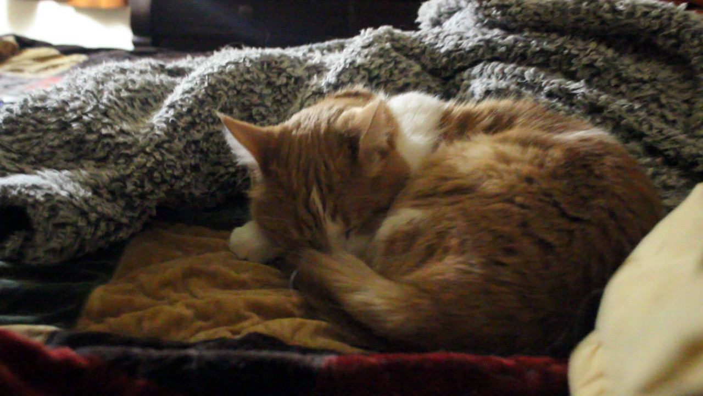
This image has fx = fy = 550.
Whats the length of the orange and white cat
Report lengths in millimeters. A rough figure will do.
around 380 millimeters
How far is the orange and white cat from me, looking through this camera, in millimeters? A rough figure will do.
Estimated at 527 millimeters.
